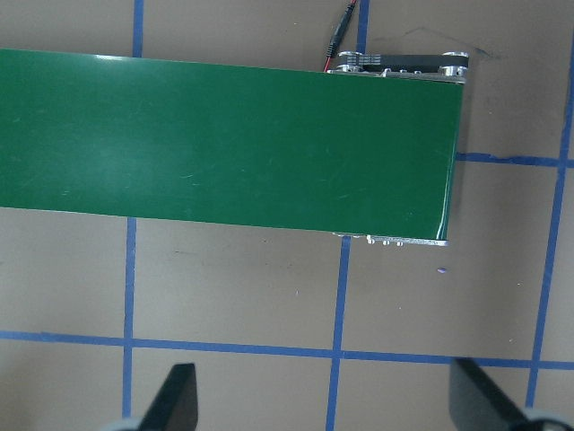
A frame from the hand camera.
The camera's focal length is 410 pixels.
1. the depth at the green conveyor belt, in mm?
Approx. 392 mm
